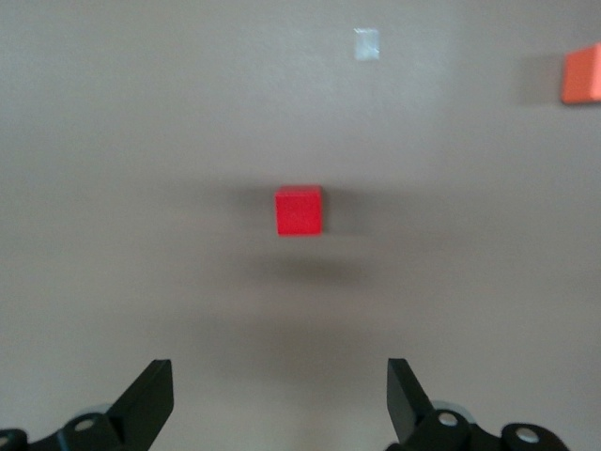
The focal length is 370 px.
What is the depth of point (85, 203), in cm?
45.9
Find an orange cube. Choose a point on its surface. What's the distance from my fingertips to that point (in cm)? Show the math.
Where the fingertips would meet: at (280, 367), depth ≈ 16.4 cm
Orange cube: at (584, 73), depth ≈ 35.8 cm
Forward = object depth - fingertip depth = 35.8 - 16.4 = 19.4 cm
Right of the fingertips ≈ 28.8 cm
Down from the fingertips ≈ -21.6 cm
Distance = √(forward² + right² + down²) = √(19.4² + 28.8² + (-21.6)²) = 40.9 cm
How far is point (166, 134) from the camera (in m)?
0.429
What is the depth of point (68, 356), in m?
0.526
